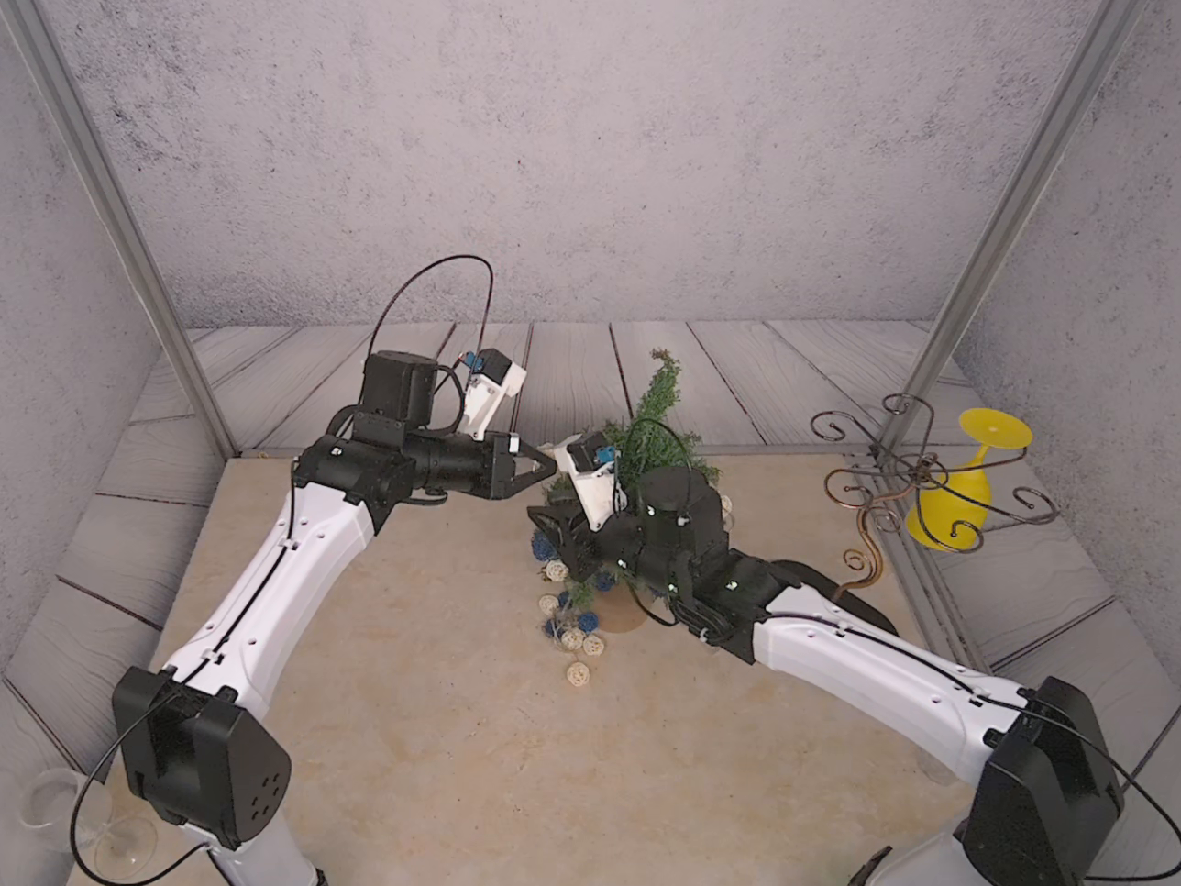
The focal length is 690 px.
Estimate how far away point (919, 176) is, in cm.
91.6
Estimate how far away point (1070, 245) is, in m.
0.852
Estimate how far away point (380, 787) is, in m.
0.867
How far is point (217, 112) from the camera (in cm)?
85.0
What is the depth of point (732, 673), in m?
0.956
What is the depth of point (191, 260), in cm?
99.3
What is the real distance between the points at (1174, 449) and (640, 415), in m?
0.550
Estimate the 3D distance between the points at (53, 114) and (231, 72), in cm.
21.5
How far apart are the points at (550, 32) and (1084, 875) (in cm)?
91.0
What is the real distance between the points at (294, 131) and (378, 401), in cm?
48.9
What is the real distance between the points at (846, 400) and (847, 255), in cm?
28.4
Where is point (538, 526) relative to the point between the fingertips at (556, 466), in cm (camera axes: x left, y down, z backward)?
1.9, 6.5, -0.7
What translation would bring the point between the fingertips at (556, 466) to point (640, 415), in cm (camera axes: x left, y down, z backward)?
-9.2, -5.6, -1.0
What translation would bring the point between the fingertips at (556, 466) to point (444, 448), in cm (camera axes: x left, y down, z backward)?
11.1, -1.3, 8.5
